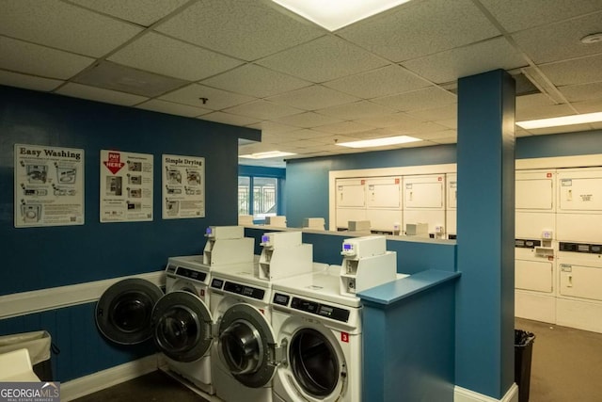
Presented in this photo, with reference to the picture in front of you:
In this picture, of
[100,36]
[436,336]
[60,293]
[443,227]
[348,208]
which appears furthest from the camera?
[348,208]

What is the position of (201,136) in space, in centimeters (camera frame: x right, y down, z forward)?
(-104, -67, 372)

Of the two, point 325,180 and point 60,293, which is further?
point 325,180

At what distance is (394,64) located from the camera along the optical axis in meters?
2.21

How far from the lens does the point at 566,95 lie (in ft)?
9.34

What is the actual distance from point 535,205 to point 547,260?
2.29 ft

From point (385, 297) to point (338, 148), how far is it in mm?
4303

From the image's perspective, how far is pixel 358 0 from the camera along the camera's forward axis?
150 cm

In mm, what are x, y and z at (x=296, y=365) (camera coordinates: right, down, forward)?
(-26, 1016, 2195)

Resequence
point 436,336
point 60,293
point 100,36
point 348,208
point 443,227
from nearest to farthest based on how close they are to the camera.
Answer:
point 100,36
point 436,336
point 60,293
point 443,227
point 348,208

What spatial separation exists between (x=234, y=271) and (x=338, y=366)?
1148mm

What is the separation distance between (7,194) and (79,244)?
611 mm

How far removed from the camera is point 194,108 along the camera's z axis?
3262 millimetres

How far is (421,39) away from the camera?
6.05 ft

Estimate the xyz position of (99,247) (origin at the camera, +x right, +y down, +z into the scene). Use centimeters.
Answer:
(-171, 39, 302)

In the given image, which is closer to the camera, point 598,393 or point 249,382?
point 249,382

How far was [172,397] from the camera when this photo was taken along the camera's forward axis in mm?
2826

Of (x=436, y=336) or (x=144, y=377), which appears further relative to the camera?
(x=144, y=377)

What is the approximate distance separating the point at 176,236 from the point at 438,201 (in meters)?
3.79

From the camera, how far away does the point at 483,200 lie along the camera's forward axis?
7.72 ft

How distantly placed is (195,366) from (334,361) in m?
1.37

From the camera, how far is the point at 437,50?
2.00 m

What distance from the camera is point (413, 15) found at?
160 cm
